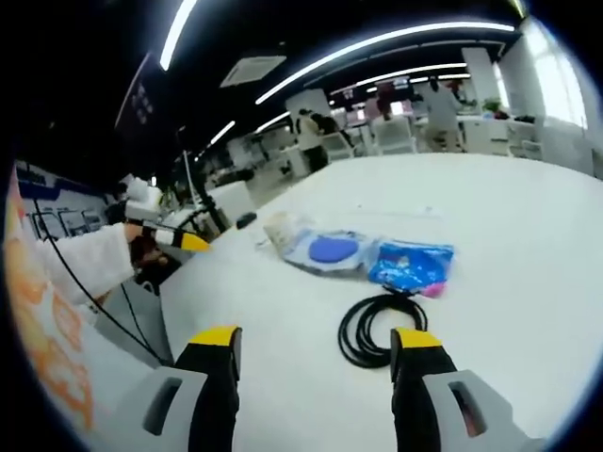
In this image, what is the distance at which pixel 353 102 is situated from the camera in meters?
2.993

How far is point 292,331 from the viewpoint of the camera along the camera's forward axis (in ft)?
0.899

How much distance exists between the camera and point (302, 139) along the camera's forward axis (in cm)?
322.9

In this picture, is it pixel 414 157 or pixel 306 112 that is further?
pixel 306 112

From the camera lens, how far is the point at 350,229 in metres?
0.466

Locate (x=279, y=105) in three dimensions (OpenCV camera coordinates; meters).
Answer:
(-0.869, -3.396, 4.404)

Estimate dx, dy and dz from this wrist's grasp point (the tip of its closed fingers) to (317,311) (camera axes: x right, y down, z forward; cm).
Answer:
(-0.4, 6.4, 16.8)

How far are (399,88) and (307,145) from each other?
1910 millimetres

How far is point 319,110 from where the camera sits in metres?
4.532

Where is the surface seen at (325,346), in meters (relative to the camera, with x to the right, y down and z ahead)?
(0.018, 0.149, 0.237)

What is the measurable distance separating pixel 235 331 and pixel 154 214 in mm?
332

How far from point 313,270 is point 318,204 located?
332mm

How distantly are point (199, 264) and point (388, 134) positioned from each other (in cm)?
244.5

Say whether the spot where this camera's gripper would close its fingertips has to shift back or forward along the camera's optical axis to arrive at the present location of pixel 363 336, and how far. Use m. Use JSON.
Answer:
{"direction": "forward", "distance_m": 0.091}

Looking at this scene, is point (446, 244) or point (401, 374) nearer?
point (401, 374)

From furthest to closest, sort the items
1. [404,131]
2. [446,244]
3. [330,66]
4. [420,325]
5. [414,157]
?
1. [330,66]
2. [404,131]
3. [414,157]
4. [446,244]
5. [420,325]

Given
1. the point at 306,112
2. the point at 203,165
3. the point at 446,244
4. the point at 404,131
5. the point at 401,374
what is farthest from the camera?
the point at 203,165

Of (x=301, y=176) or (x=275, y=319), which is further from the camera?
(x=301, y=176)

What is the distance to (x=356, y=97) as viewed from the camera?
9.561 ft

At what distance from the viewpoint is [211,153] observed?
14.855 ft

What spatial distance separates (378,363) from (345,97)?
152.60 inches

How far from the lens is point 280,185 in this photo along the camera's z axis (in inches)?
173.04

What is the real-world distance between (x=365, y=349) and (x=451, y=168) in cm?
69.6

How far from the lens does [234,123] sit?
439.6cm

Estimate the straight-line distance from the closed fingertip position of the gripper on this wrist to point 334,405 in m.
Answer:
0.139

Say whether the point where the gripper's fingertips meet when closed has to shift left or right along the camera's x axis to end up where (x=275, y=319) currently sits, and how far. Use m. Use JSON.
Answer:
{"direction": "left", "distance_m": 0.072}

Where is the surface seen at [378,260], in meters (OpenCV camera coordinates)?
(0.110, 0.043, 0.320)
